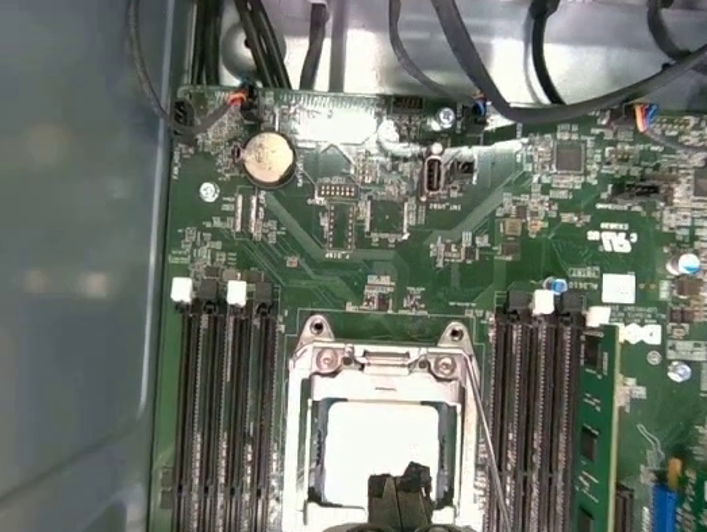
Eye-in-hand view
Prompt: What is the Euclidean distance between the motherboard socket at (379,351) and the cpu at (373,443)?
[A] 7.4 cm
[B] 3.5 cm
[C] 15.3 cm
Response: B

Prompt: What is the Euclidean distance between the spot at pixel (518,180) and the spot at pixel (552,466)?
[A] 22.0 cm
[B] 6.2 cm
[C] 41.4 cm
[D] 11.6 cm
Response: D

Prompt: What is the Euclidean distance between the spot at pixel (120,501) and the spot at pixel (331,485)?
[A] 16.2 cm
[B] 71.1 cm
[C] 7.7 cm
[D] 33.9 cm
Response: C

Prompt: What is the Euclidean distance between the spot at pixel (160,15) and the spot at pixel (223,336)?
[A] 57.0 cm
[B] 26.8 cm
[C] 121.1 cm
[D] 12.6 cm
Response: D

